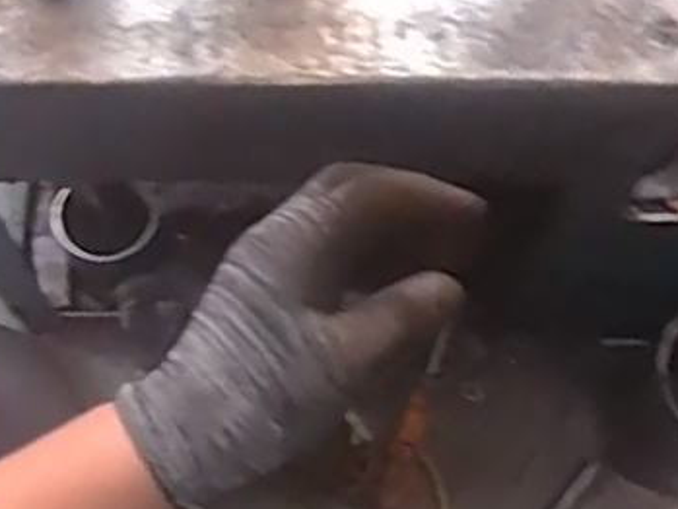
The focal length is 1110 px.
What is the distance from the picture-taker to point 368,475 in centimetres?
91.7

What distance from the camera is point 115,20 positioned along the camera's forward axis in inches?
23.61

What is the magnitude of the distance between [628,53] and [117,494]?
0.359m

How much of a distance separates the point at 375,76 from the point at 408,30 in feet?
0.114

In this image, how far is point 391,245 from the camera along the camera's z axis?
0.464 metres

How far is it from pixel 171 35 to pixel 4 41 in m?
0.093

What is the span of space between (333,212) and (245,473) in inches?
4.23

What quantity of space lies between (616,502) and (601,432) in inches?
2.43

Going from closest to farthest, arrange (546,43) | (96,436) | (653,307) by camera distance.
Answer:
(96,436)
(546,43)
(653,307)

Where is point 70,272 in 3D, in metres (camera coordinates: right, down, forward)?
(-0.239, 0.017, 0.977)

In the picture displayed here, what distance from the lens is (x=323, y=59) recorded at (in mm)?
597

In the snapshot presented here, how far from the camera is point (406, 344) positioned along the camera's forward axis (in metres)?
0.435

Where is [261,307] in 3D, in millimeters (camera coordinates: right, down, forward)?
(-30, 20, 430)

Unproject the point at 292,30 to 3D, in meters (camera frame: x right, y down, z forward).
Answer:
(-0.026, -0.124, 0.609)

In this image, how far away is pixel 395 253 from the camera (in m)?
0.467

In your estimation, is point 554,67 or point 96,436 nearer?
point 96,436

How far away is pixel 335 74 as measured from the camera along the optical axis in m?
0.595

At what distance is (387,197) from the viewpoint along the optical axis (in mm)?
456

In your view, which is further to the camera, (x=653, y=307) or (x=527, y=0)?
(x=653, y=307)

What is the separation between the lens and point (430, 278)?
44.7 cm

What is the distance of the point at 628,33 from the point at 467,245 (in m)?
0.194

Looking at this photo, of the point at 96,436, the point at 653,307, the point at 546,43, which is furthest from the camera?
the point at 653,307
